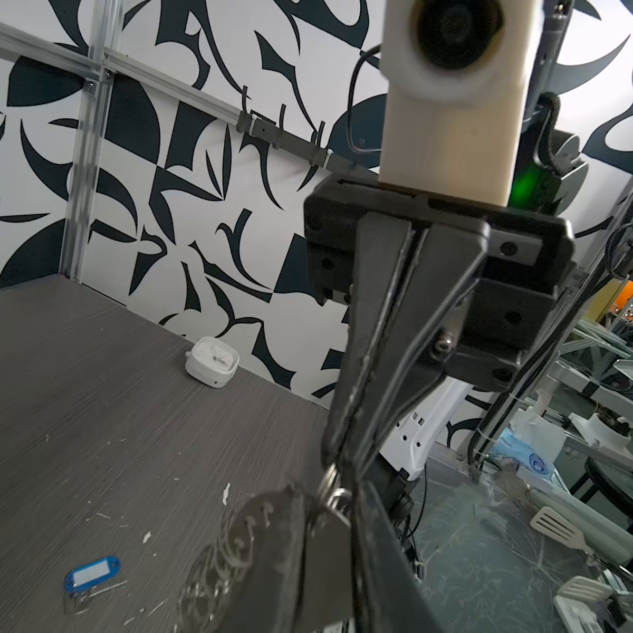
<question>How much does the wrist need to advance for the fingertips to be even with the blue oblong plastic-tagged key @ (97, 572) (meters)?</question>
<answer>About 0.154 m</answer>
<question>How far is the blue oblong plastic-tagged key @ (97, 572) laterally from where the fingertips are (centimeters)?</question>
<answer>Left: 23.7 cm</answer>
